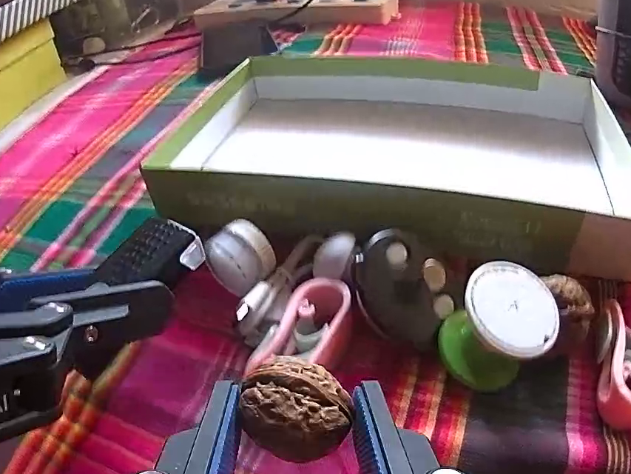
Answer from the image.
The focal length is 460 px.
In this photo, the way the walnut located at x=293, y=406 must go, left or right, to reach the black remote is left.
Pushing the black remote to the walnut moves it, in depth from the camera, closer
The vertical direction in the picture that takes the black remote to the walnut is down.
